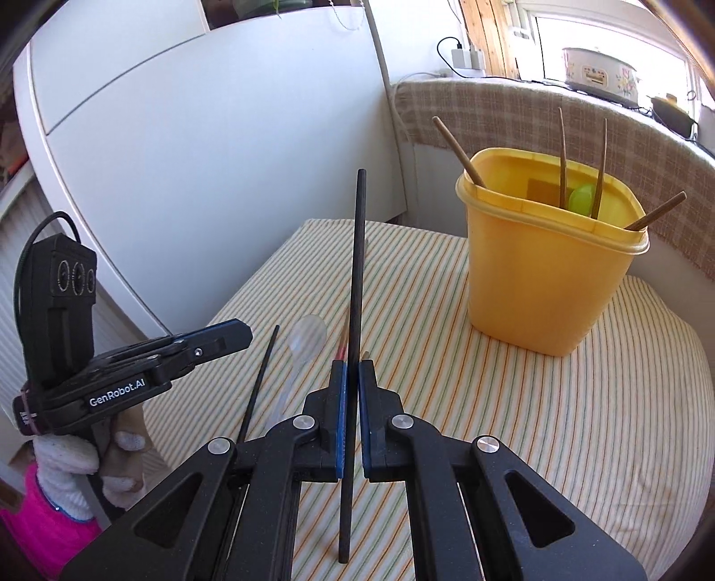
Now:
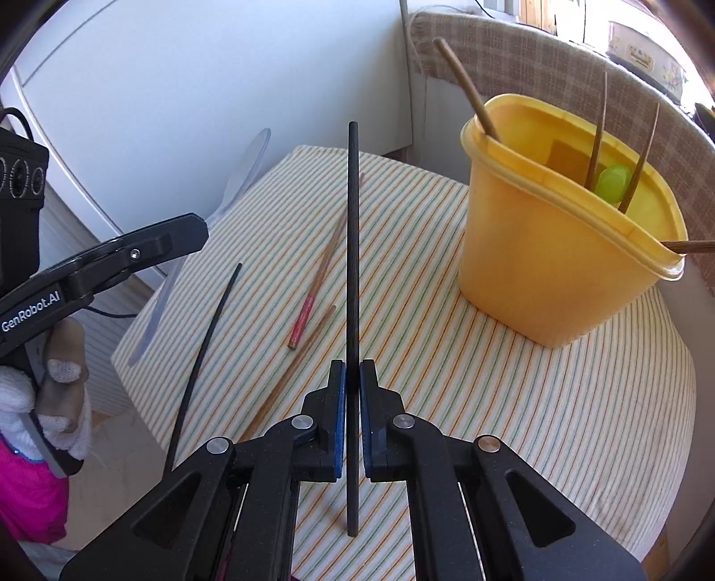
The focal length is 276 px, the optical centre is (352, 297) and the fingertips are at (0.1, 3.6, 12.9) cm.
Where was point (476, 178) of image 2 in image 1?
[472, 220]
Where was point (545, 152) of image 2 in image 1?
[523, 190]
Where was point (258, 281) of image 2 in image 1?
[287, 341]
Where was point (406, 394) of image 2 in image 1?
[439, 420]
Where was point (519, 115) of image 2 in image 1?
[497, 164]
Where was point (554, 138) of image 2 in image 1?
[529, 177]
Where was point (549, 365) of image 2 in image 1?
[562, 372]
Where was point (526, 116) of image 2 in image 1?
[503, 164]
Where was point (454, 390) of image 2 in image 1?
[481, 410]
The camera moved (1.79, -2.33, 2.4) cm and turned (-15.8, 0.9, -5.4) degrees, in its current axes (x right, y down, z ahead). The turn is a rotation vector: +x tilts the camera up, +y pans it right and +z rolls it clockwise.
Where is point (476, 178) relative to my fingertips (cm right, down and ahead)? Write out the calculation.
Same point in image 1: (472, 220)
Lens distortion: too large to triangulate
Depth by eye ~ 11.7 cm
Right of the camera ~ 6.1 cm
Down from the camera ~ -5.8 cm
Offset = (right, down, depth) - fingertips = (6.1, -5.8, 11.7) - (0.1, 3.6, 12.9) = (6.0, -9.4, -1.2) cm
Between the fingers? no
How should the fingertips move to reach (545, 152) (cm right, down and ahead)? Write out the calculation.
Same point in image 1: (523, 190)
Lens distortion: too large to triangulate
Depth by eye ~ 14.2 cm
Right of the camera ~ 14.0 cm
Down from the camera ~ -10.5 cm
Offset = (right, down, depth) - fingertips = (14.0, -10.5, 14.2) - (0.1, 3.6, 12.9) = (13.9, -14.1, 1.3) cm
Between the fingers? no
